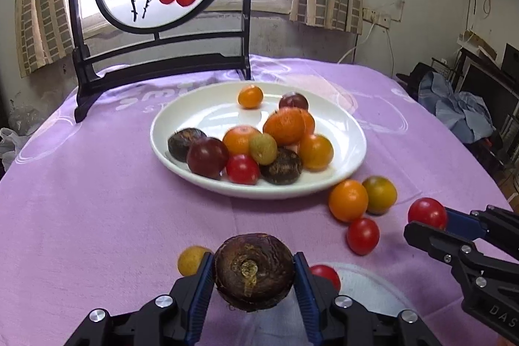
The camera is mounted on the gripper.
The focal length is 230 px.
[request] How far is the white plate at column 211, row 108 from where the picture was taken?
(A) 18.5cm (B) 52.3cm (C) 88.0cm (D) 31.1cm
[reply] D
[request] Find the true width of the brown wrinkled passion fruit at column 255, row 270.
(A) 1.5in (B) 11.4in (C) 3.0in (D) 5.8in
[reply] A
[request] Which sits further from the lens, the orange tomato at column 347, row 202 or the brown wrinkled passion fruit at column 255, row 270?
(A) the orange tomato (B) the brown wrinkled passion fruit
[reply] A
